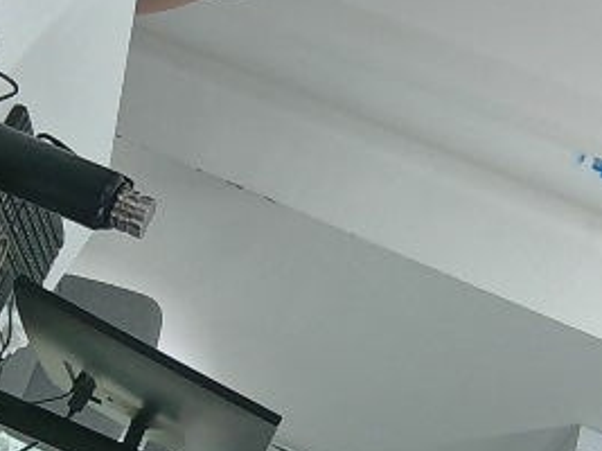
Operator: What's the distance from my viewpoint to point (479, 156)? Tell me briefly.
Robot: 2.68 m, roughly.
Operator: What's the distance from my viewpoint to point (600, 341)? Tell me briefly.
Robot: 2.47 m, roughly.
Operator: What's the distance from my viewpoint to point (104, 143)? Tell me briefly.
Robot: 1.71 m, roughly.
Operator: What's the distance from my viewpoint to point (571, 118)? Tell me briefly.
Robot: 2.92 m, roughly.
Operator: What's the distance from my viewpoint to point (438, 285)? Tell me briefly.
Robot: 2.51 m, roughly.
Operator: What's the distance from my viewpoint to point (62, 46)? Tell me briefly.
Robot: 1.34 m, roughly.
